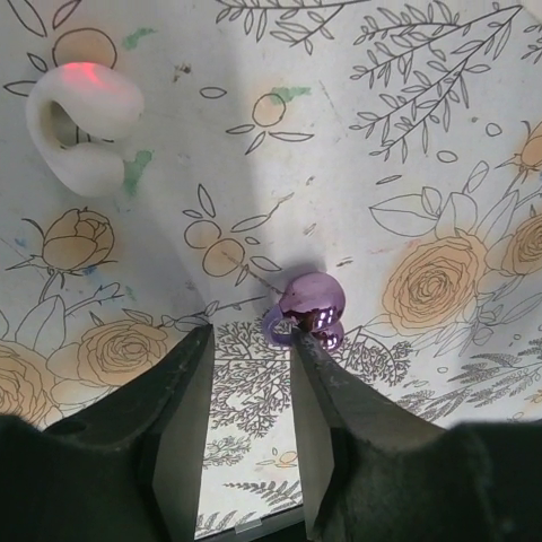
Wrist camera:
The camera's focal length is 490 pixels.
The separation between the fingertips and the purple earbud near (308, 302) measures 2.2 cm.
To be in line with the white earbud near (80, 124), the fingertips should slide 3.3 cm to the left.
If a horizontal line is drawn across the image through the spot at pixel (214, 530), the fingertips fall above it.
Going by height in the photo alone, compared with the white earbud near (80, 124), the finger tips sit lower.
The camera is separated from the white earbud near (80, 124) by 9.6 cm.
